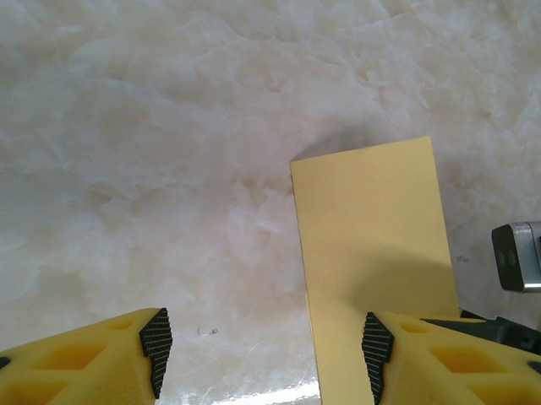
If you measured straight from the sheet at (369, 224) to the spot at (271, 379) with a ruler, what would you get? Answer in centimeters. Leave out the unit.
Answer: 12.5
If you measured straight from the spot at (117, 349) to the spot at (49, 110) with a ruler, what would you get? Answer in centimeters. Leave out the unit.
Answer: 18.3
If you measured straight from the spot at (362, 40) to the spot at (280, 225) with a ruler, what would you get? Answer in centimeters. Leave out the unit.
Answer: 18.2
